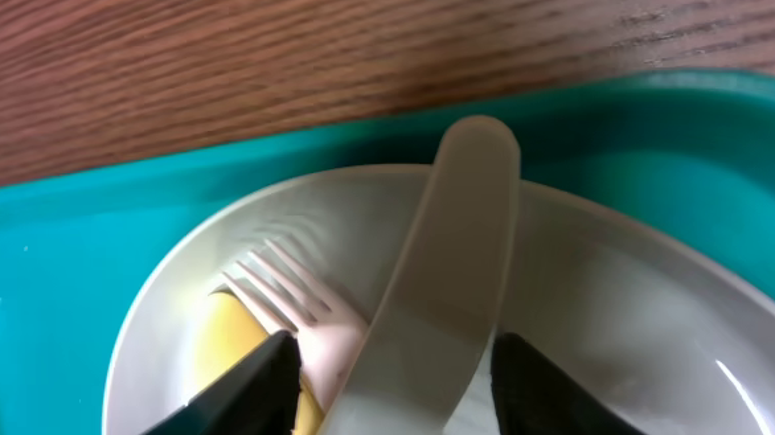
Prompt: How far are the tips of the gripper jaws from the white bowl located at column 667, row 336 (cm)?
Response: around 5.5 cm

